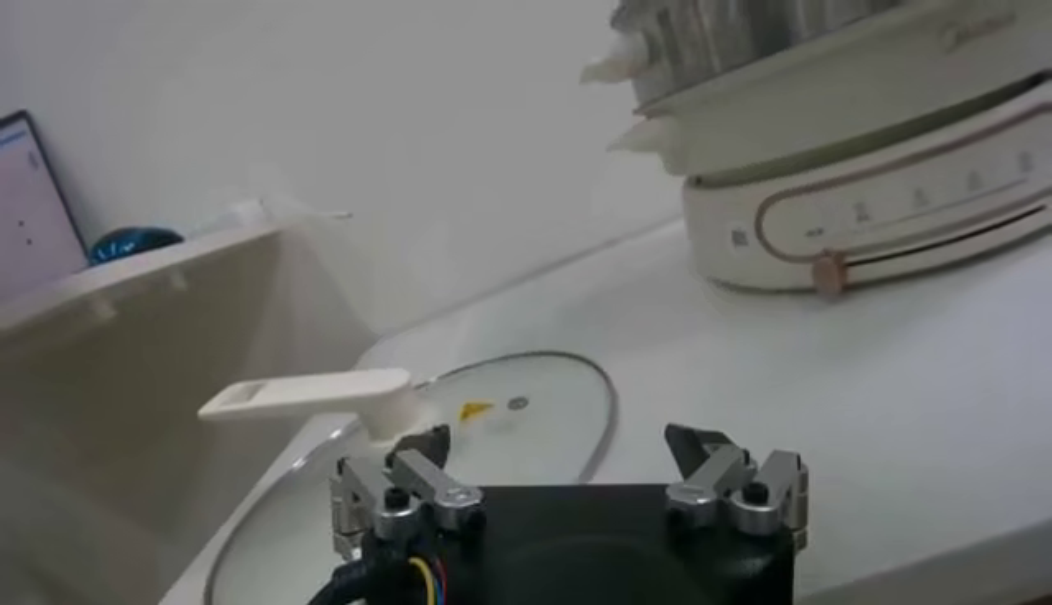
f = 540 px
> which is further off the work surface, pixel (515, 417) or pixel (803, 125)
pixel (803, 125)
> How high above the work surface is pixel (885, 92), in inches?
4.6 inches
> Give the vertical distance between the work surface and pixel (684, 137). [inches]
5.1 inches
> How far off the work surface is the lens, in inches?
6.7 inches
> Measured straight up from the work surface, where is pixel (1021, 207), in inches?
1.2 inches
